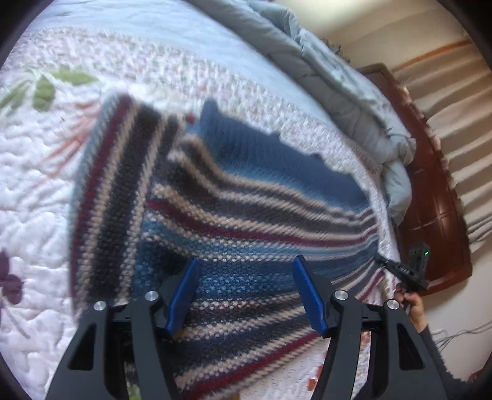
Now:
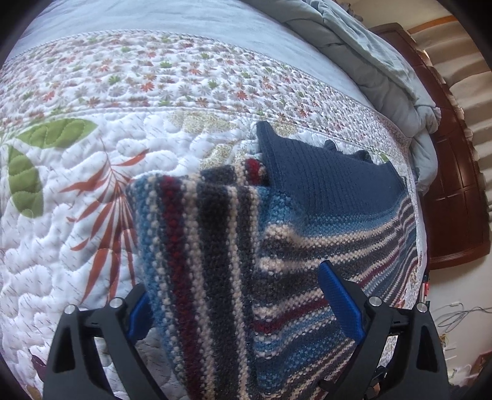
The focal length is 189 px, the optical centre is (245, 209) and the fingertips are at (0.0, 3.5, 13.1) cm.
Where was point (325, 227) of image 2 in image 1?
[247, 172]
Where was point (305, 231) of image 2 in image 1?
[220, 162]
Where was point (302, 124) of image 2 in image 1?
[252, 118]
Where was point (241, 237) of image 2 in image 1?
[163, 146]
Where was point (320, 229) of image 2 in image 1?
[240, 171]
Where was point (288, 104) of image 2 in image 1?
[243, 103]
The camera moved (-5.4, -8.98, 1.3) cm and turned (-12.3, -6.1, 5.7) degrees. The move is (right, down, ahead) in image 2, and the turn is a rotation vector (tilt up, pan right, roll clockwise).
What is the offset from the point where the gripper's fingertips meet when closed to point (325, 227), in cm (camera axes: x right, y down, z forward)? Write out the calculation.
In image 1: (247, 172)
Lens distortion: small
Corrected for the turn = (247, 172) rotated by (12.3, 6.1, -5.7) degrees = (262, 126)
Disparity in y = 126 - 227 = -101 px
Pixels from centre = 126 - 209 = -83 px
Depth = (focal length * move down - pixels from centre * move ahead) / disparity = (189 * (-8.98) - (-83) * 1.3) / (-101) = (-1697.22 - (-107.9)) / (-101) = -1589.32 / (-101) = 15.7 cm
Right of the camera ≈ 7.1 cm
Down from the camera ≈ 1.6 cm
Offset = (right, down, depth) - fingertips = (7.1, 1.6, 15.7) - (0.0, 3.5, 13.1) = (7.1, -1.9, 2.6) cm
Between the fingers? no
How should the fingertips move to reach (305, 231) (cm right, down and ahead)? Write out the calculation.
In image 1: (220, 162)
Lens distortion: small
Corrected for the turn = (220, 162) rotated by (12.3, 6.1, -5.7) degrees = (232, 119)
Disparity in y = 119 - 231 = -112 px
Pixels from centre = 119 - 209 = -90 px
Depth = (focal length * move down - pixels from centre * move ahead) / disparity = (189 * (-8.98) - (-90) * 1.3) / (-112) = (-1697.22 - (-117)) / (-112) = -1580.22 / (-112) = 14.1 cm
Right of the camera ≈ 4.7 cm
Down from the camera ≈ 1.7 cm
Offset = (right, down, depth) - fingertips = (4.7, 1.7, 14.1) - (0.0, 3.5, 13.1) = (4.7, -1.8, 1.0) cm
Between the fingers? maybe
